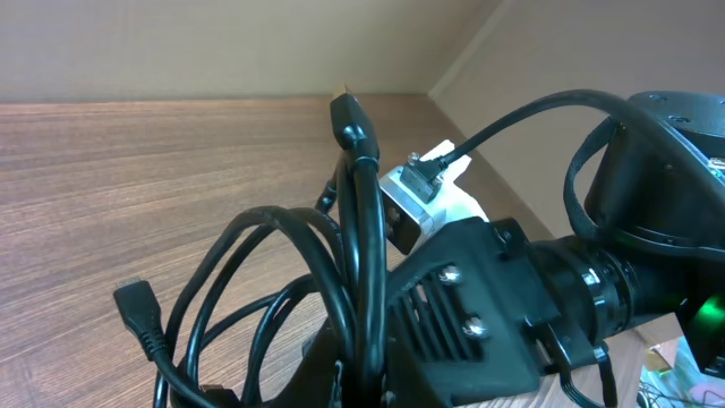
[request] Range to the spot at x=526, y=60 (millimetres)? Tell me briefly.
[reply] The camera is separated from the spot at x=526, y=60 by 847mm.
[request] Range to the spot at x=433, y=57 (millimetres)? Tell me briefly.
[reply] The camera is separated from the spot at x=433, y=57 by 880mm.
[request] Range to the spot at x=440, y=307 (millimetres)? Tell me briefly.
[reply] The camera is separated from the spot at x=440, y=307 by 140mm.
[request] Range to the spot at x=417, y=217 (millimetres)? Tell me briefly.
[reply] The camera is separated from the spot at x=417, y=217 by 202mm.
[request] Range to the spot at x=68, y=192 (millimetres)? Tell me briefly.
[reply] The camera is separated from the spot at x=68, y=192 by 375mm.
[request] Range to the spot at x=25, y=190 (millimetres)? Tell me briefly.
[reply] The camera is separated from the spot at x=25, y=190 by 355mm.
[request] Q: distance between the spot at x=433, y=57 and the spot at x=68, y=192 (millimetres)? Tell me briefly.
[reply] The Euclidean distance from the spot at x=433, y=57 to the spot at x=68, y=192 measures 771mm.
